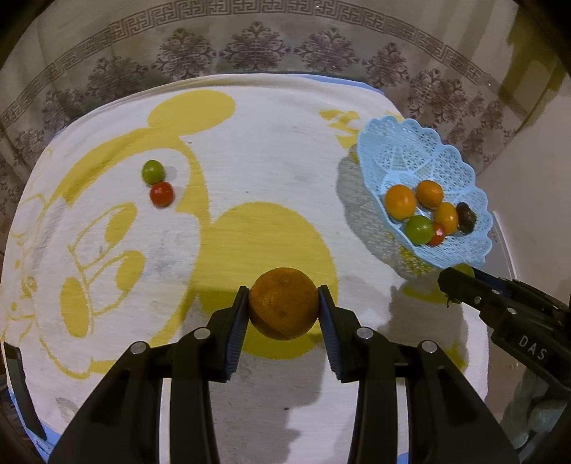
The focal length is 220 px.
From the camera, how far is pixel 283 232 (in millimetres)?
221

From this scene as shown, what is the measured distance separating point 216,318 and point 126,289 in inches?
6.39

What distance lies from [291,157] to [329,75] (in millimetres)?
330

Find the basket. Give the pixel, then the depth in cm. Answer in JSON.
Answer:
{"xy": [410, 142], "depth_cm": 25.7}

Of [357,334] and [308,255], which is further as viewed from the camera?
[308,255]

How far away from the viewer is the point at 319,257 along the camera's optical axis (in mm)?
212

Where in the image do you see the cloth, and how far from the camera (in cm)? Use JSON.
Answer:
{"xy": [268, 150], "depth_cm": 26.1}

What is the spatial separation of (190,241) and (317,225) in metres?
0.131

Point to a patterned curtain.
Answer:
[249,46]

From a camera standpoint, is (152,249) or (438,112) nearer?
(152,249)

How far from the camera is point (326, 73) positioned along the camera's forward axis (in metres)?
0.404

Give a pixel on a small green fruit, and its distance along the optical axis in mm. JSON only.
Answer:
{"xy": [153, 171], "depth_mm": 214}

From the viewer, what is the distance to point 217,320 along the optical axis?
0.291ft

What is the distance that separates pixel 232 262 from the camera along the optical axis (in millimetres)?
205

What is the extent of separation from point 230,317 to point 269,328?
0.022m

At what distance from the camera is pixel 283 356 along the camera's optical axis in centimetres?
17.5

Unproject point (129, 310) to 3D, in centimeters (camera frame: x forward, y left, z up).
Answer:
(17.3, 15.6, -7.5)

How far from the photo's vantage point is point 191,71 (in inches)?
13.85

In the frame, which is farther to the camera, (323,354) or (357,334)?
(323,354)

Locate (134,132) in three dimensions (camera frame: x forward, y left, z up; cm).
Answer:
(25.8, 23.3, 16.2)

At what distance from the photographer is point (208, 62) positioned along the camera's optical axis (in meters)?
0.338
